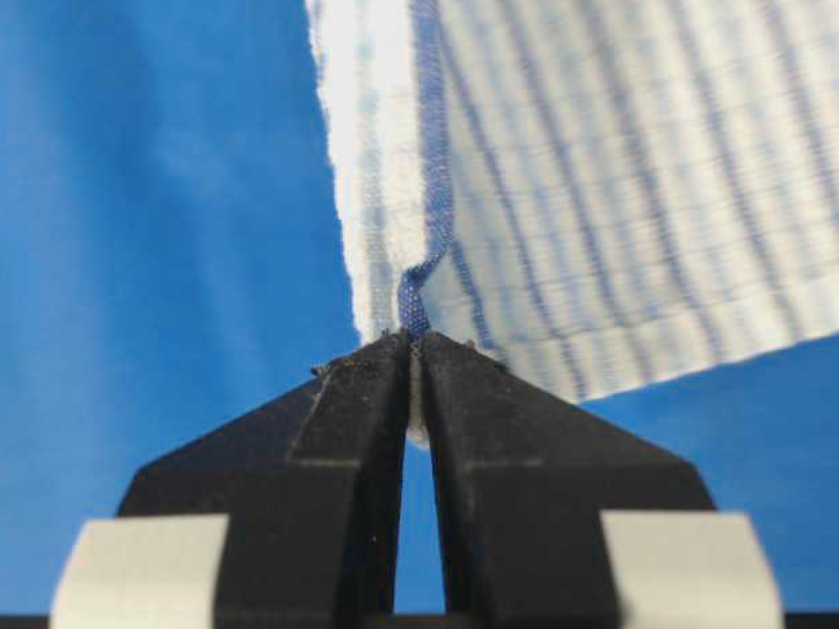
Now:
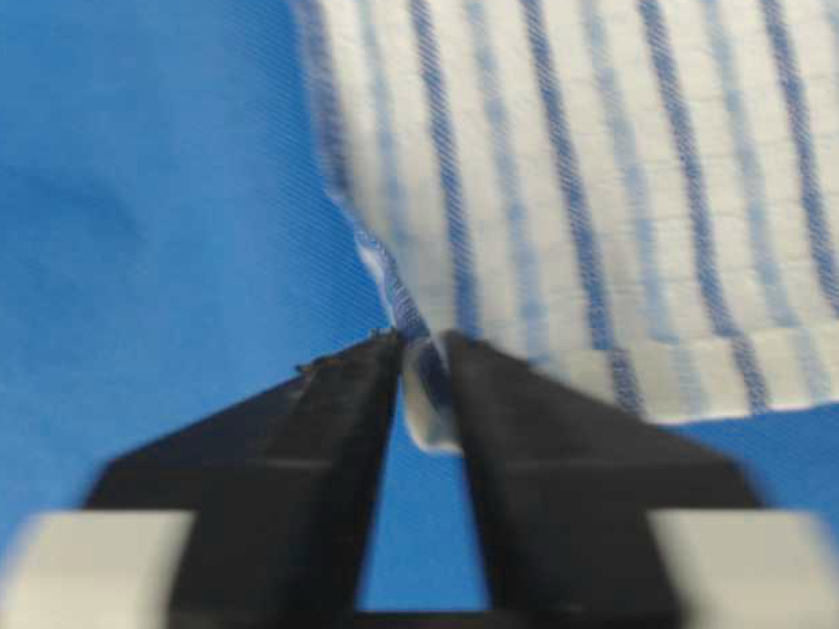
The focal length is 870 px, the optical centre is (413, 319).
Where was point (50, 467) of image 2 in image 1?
out of view
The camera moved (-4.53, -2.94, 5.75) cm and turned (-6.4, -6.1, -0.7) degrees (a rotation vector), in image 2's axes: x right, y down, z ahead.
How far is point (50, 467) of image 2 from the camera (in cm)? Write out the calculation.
Match in image 1: out of view, so can't triangulate
Estimated depth ≈ 23.7 cm
